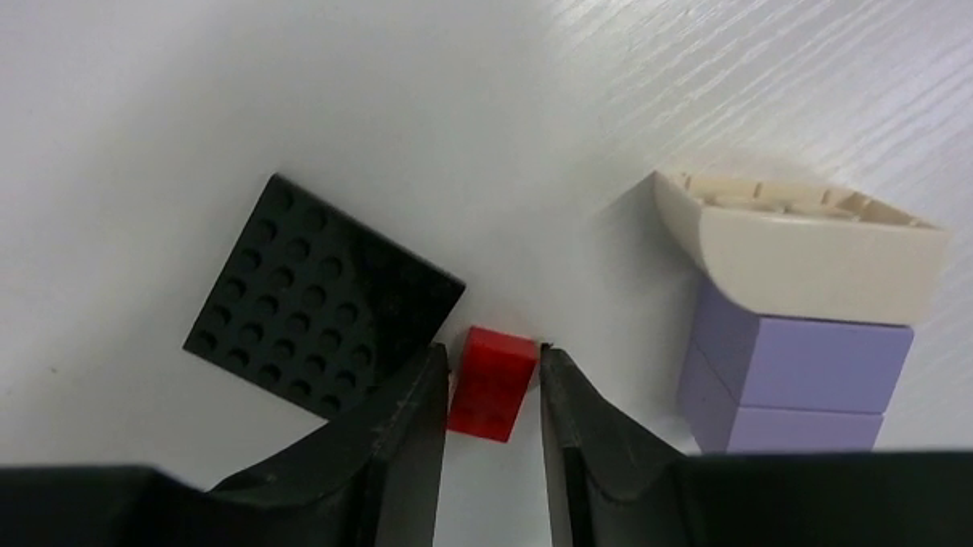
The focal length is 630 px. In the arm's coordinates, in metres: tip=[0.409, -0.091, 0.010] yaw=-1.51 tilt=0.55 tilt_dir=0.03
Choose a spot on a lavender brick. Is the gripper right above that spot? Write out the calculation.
Lavender brick: at (774, 362)
Spot straight below the gripper: (492, 362)
Offset right in the image ≈ 0.055 m
Offset up in the image ≈ 0.012 m
Image right, in the arm's axes = (cos(yaw), sin(yaw)) = (cos(-1.51), sin(-1.51)) = (0.061, -0.998)
Image up, in the arm's axes = (-sin(yaw), cos(yaw)) = (0.998, 0.061)
Move = offset right × image right + offset up × image up = 0.055 × (0.061, -0.998) + 0.012 × (0.998, 0.061) = (0.015, -0.054) m
Goal = tip + move = (0.409, -0.091) + (0.015, -0.054) = (0.424, -0.145) m
Distance to move = √(0.015² + (-0.054)²) = 0.056 m
Lined up (within 0.02 m)? 0.056 ≥ 0.02, so no
